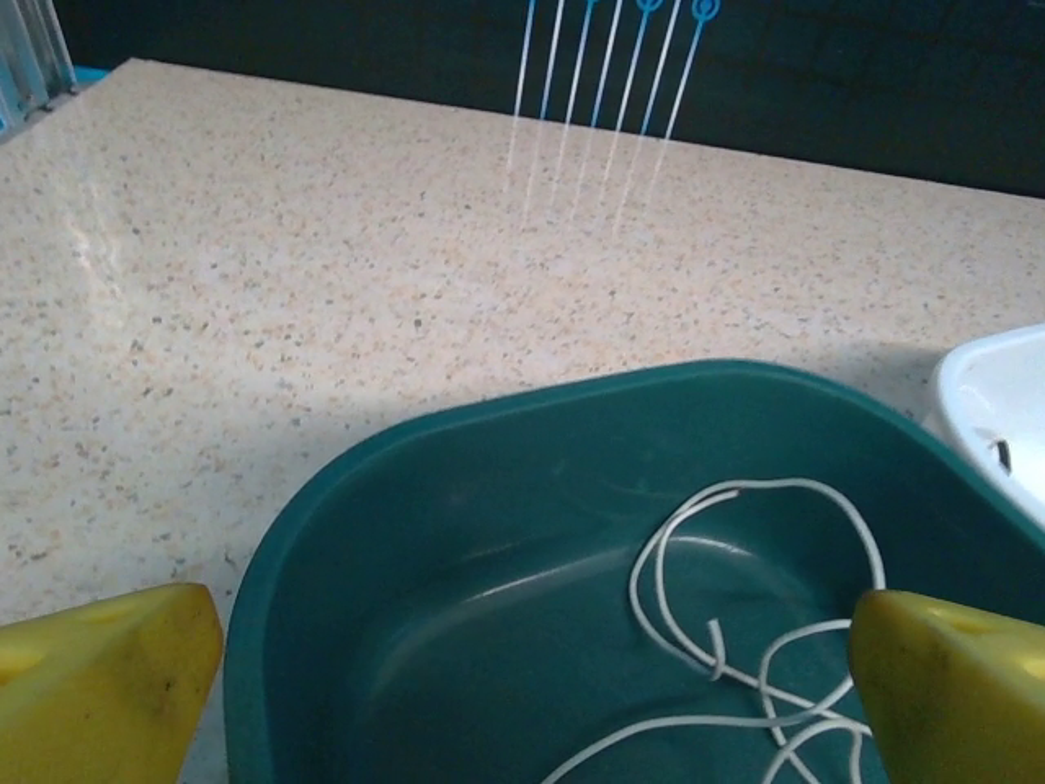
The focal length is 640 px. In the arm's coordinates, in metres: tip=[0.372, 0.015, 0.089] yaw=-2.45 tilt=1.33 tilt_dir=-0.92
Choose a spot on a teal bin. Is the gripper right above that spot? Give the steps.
Teal bin: at (433, 629)
Going straight down, the gripper lands: below the image
Gap right in the image ≈ -0.015 m
Gap up in the image ≈ 0.034 m
Image right, in the arm's axes = (cos(yaw), sin(yaw)) = (cos(-2.45), sin(-2.45)) = (-0.770, -0.638)
Image up, in the arm's axes = (-sin(yaw), cos(yaw)) = (0.638, -0.770)
Move = gap right × image right + gap up × image up = -0.015 × (-0.770, -0.638) + 0.034 × (0.638, -0.770) = (0.033, -0.017) m
Target = tip + move = (0.372, 0.015) + (0.033, -0.017) = (0.405, -0.002) m
Distance to move = √(0.033² + (-0.017)²) = 0.037 m
Lined up (within 0.02 m)? 0.037 ≥ 0.02, so no
